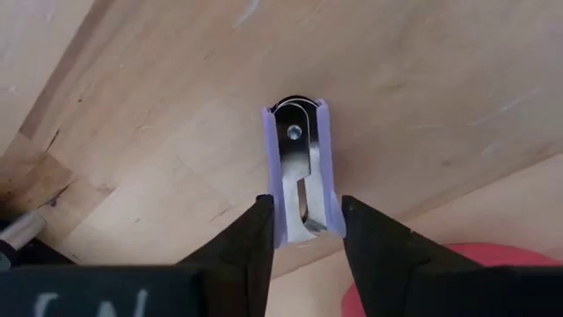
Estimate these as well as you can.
The distance of point (x=223, y=110) from the small lavender stapler remover at (x=299, y=158) is about 35 millimetres.
The scene depth at point (x=36, y=35) is 104 millimetres.
The camera sees the small lavender stapler remover at (x=299, y=158) at a depth of 108 millimetres.
The distance between the lens and point (x=421, y=224) is 130 millimetres.
Point (x=363, y=152) lies at roughly 114 millimetres from the camera.
